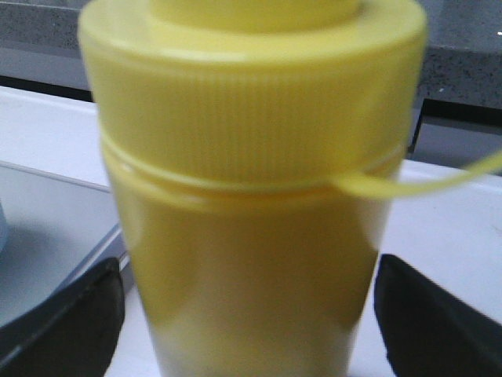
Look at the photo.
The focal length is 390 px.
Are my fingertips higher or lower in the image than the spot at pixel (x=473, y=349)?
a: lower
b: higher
b
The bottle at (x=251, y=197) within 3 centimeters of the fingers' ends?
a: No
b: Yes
a
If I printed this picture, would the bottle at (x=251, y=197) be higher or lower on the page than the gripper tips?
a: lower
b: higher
b
